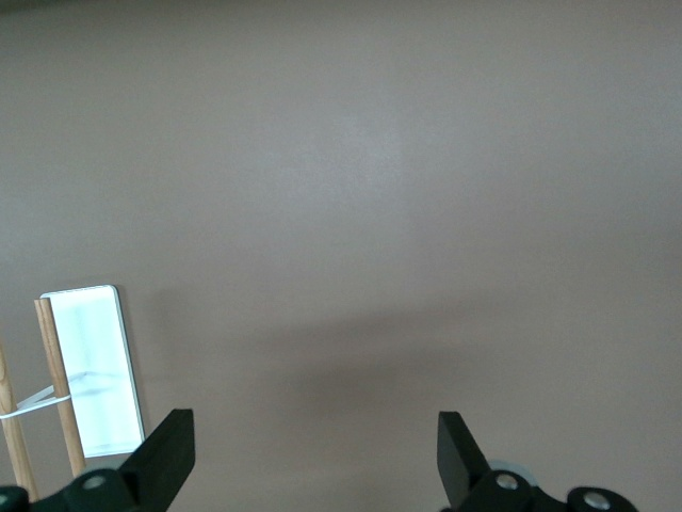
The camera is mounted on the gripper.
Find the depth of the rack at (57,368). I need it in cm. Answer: 49.3
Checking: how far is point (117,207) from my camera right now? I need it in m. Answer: 0.553
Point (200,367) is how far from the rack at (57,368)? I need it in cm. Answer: 16.7
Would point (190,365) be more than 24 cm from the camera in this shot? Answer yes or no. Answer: Yes.
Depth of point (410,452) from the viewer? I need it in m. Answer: 0.570
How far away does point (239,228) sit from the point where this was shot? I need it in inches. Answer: 21.6
